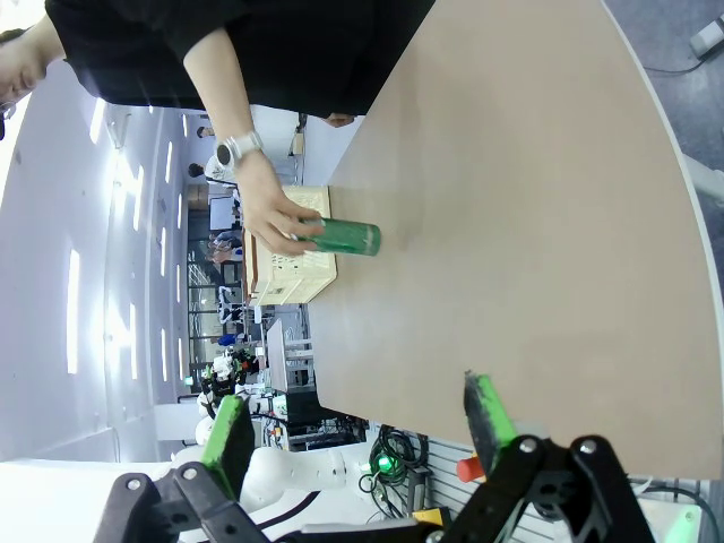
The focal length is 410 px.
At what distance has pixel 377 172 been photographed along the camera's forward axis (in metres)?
0.749

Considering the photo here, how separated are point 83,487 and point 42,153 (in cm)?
264.4

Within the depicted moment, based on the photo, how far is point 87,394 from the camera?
3.121 metres

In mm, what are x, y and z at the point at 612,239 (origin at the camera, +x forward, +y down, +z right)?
(293, -34, 200)

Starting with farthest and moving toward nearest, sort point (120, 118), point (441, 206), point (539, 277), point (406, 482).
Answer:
point (120, 118) → point (406, 482) → point (441, 206) → point (539, 277)

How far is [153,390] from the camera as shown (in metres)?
4.750

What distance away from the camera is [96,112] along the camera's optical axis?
141.88 inches

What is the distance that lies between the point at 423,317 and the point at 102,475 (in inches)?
77.94

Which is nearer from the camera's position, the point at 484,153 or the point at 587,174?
the point at 587,174

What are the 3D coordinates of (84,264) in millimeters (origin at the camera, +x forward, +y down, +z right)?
(3421, -172, -2809)

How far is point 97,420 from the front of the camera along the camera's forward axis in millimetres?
3212

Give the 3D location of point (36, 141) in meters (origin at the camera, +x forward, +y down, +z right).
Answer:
(2.415, -1.126, -2.664)

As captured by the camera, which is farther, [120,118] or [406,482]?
[120,118]

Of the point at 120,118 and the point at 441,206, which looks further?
the point at 120,118

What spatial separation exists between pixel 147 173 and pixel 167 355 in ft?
8.120

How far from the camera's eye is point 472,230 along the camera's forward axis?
0.476m

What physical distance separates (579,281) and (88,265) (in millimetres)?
4402

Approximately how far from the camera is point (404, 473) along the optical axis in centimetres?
92.4

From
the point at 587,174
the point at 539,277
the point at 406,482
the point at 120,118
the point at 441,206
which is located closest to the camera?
the point at 587,174

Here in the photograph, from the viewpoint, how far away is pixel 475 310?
47.7 cm

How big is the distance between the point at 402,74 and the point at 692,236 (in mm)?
553

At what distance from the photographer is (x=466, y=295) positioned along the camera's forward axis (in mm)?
492

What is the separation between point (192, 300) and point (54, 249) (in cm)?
234.3
